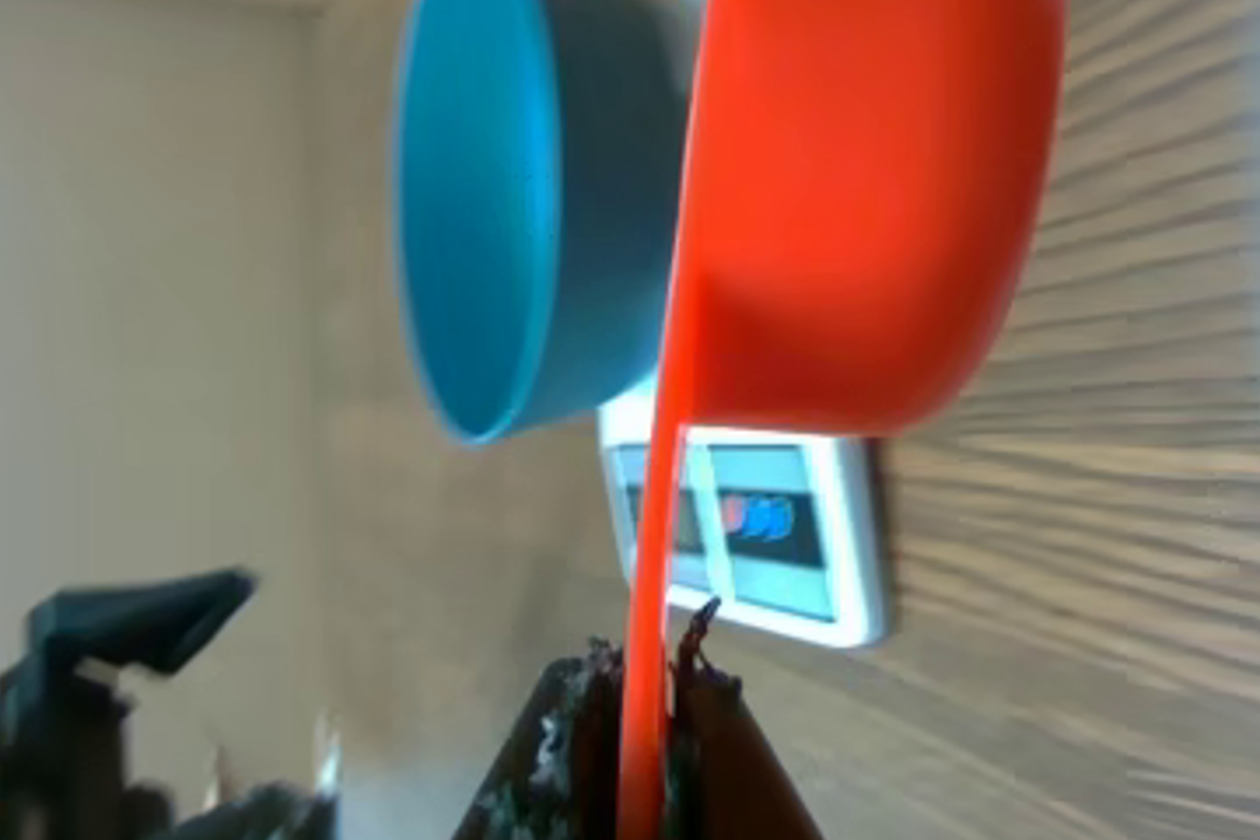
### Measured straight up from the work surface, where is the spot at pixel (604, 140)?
About 8.9 centimetres

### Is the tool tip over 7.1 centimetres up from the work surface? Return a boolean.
True

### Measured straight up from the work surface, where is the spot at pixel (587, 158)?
About 9.5 centimetres

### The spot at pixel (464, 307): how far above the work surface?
About 8.3 centimetres

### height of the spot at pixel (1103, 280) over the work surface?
About 0.0 centimetres

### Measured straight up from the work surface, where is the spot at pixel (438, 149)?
About 8.9 centimetres

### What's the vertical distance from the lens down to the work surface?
About 21.8 centimetres

